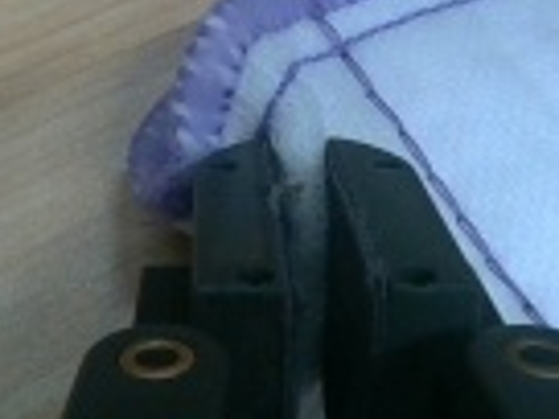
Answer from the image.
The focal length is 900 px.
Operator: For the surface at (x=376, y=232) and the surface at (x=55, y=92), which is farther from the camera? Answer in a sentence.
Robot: The surface at (x=55, y=92) is farther.
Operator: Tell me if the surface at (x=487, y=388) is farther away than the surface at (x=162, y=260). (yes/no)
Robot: no
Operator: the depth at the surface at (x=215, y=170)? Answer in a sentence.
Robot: Its depth is about 93 mm.
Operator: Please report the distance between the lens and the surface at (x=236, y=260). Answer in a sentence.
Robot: That's 79 mm.
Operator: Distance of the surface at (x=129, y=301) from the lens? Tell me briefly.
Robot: Roughly 107 mm from the viewpoint.
